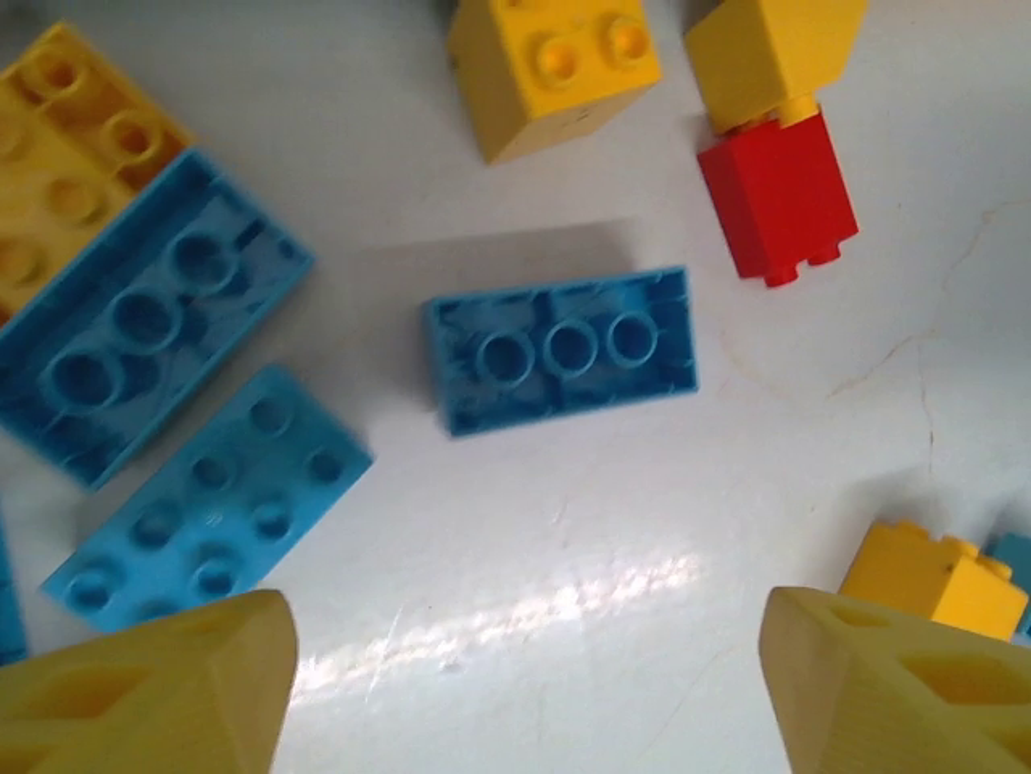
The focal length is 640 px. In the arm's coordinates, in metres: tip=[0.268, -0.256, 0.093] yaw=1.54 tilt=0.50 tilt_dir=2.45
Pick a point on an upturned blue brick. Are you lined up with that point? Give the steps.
Upturned blue brick: pixel (563, 349)
Spot straight below the gripper: (434, 506)
Error right in the image ≈ 0.030 m
Error up in the image ≈ 0.040 m
Image right, in the arm's axes = (cos(yaw), sin(yaw)) = (cos(1.54), sin(1.54)) = (0.031, 1.000)
Image up, in the arm's axes = (-sin(yaw), cos(yaw)) = (-1.000, 0.031)
Move = error right · image right + error up · image up = 0.030 · (0.031, 1.000) + 0.040 · (-1.000, 0.031) = (-0.039, 0.031) m
New position = tip + move = (0.268, -0.256) + (-0.039, 0.031) = (0.229, -0.225) m
Length of the move = √((-0.039)² + 0.031²) = 0.050 m
Lined up (within 0.02 m)? 0.050 ≥ 0.02, so no
